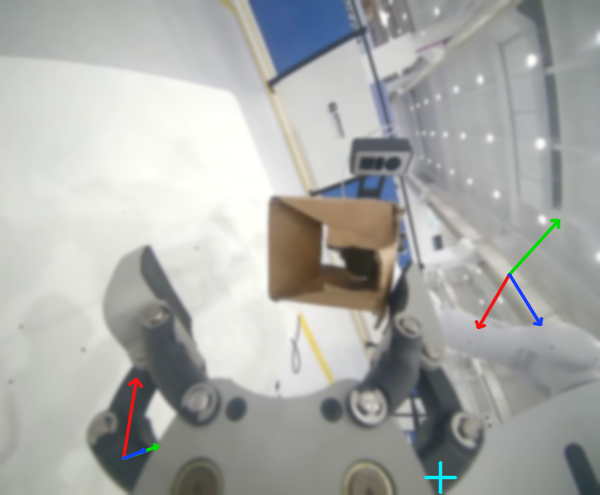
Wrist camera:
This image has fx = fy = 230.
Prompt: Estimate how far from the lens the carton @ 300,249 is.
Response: Approx. 0.17 m

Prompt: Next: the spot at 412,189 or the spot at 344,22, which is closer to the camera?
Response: The spot at 344,22

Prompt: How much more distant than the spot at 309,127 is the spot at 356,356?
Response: Approx. 0.65 m

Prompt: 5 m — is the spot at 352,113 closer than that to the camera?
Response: Yes

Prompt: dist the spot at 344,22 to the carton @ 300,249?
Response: Approx. 3.07 m

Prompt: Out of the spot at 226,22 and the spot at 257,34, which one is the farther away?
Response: The spot at 257,34

